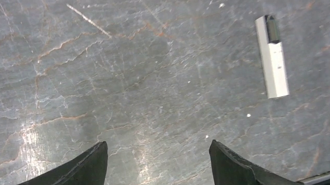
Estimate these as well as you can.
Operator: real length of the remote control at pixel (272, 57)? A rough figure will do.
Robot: Roughly 156 mm
